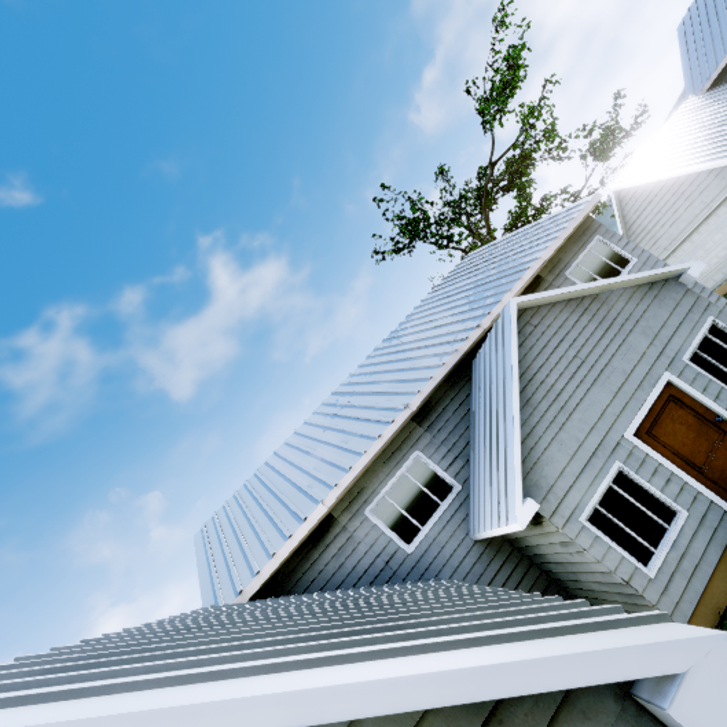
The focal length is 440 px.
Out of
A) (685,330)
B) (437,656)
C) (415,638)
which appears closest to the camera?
(437,656)

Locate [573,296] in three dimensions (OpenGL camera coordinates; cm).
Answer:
(435, 137, -903)

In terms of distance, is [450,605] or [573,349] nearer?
[450,605]

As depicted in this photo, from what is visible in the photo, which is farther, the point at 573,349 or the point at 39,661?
the point at 573,349

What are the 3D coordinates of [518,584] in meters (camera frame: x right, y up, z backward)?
(3.46, -4.93, -9.44)

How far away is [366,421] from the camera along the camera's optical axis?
460 inches

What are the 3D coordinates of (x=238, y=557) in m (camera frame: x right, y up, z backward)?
(-2.98, -4.66, -10.38)

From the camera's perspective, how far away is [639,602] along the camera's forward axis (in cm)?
695

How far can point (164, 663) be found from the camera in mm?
2663

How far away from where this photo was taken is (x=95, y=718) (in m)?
1.84

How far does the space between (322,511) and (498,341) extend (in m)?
5.28

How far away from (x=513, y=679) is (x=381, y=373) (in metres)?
12.4

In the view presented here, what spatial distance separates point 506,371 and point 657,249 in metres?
16.1

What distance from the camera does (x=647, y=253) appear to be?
43.9 feet

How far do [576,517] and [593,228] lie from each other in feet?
33.1

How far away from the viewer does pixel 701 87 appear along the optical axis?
820 inches

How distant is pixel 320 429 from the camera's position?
14.0 meters

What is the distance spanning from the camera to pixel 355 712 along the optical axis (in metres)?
1.85

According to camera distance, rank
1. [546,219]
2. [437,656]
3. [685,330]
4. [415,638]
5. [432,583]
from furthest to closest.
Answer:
[546,219] > [685,330] > [432,583] > [415,638] > [437,656]

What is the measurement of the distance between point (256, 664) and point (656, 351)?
914 cm

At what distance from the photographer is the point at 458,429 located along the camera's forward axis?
10952 mm

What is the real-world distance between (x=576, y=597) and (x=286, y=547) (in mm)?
6364

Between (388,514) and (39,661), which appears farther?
(388,514)
